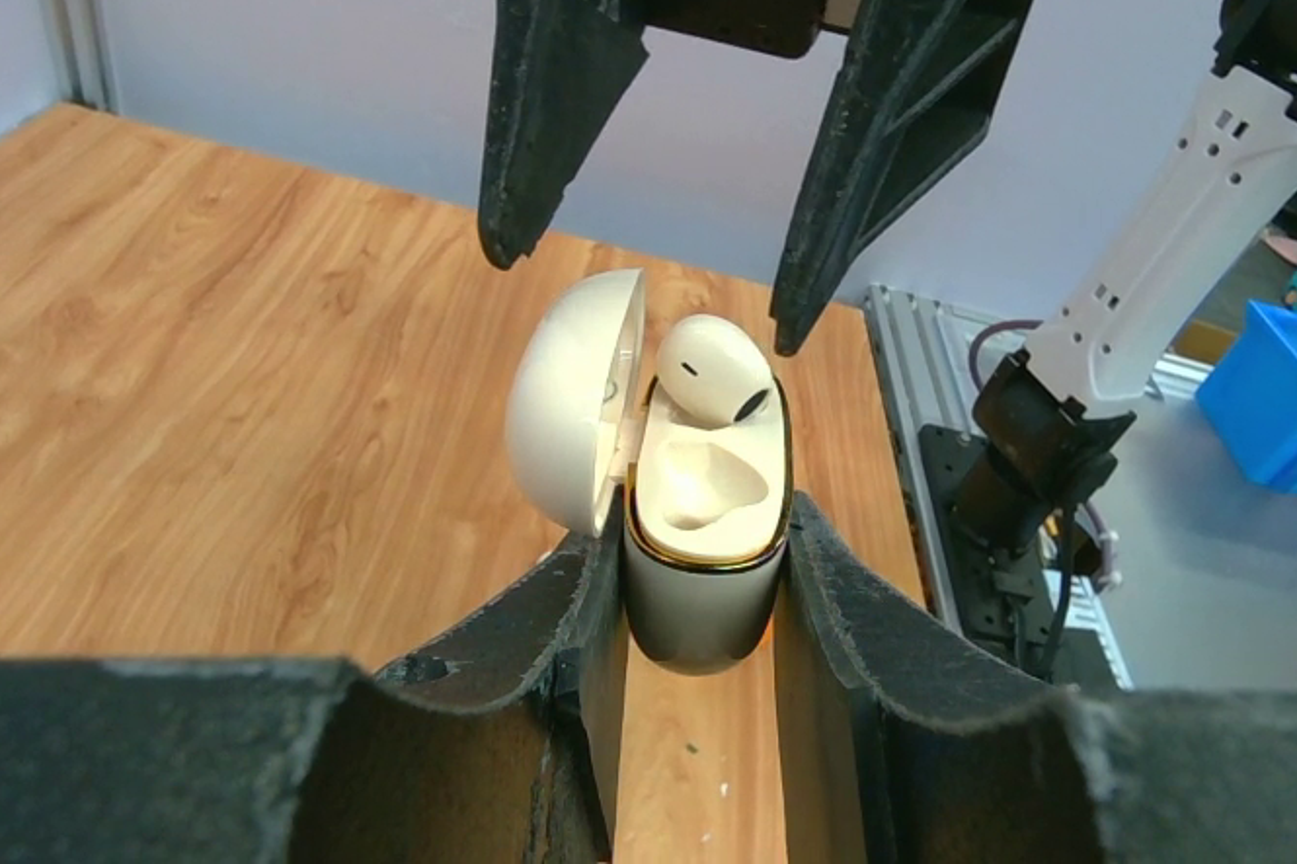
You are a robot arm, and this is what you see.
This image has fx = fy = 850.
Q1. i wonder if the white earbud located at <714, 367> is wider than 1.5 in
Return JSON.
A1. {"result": false}

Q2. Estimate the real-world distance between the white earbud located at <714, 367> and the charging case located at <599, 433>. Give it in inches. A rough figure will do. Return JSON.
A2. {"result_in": 1}

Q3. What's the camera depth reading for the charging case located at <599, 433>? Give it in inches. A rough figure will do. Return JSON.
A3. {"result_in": 4}

